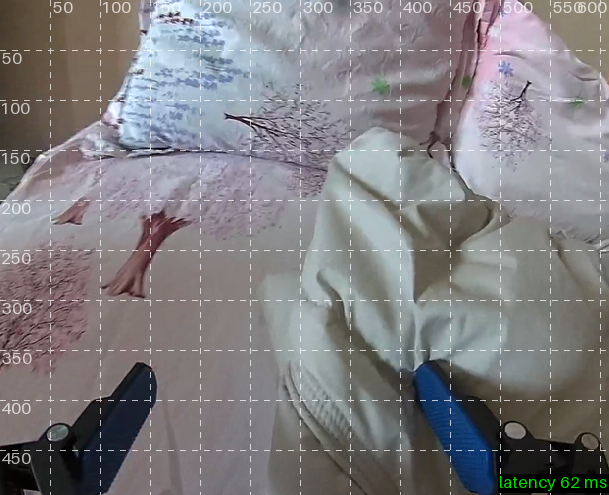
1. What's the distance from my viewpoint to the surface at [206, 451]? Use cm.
about 14.1 centimetres
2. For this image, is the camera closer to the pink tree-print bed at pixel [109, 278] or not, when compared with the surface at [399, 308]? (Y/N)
N
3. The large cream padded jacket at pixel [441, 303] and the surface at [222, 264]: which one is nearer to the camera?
the large cream padded jacket at pixel [441, 303]
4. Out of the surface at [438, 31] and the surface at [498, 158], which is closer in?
the surface at [438, 31]
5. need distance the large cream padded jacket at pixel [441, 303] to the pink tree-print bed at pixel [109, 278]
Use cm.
about 22.5 centimetres
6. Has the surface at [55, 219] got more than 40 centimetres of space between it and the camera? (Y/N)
N
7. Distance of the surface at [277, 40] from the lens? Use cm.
about 29.3 centimetres
